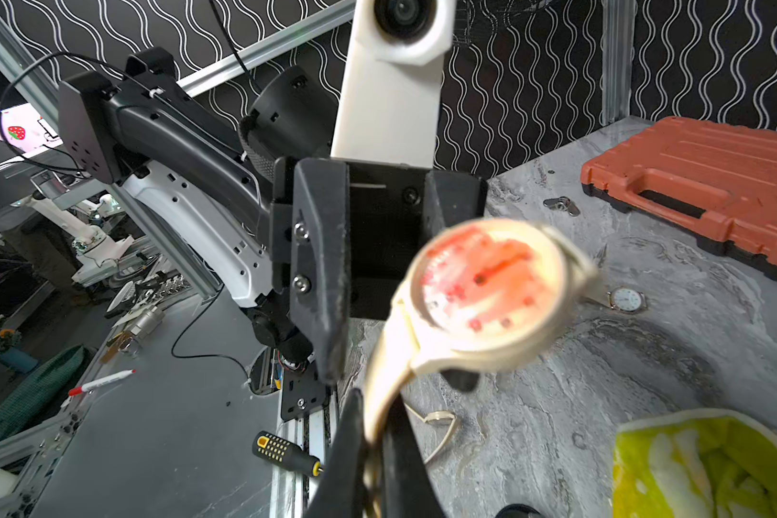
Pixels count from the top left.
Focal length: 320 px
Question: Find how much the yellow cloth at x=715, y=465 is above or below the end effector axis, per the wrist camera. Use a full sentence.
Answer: On the wrist cam picture, the yellow cloth at x=715, y=465 is away from where the fingers aim, vertically, by 19.3 centimetres down.

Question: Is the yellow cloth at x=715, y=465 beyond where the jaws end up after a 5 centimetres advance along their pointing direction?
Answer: Yep.

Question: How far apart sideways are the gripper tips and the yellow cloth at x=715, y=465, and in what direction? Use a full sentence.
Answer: The left-right offset of the yellow cloth at x=715, y=465 with respect to the end effector is 27.7 centimetres right.

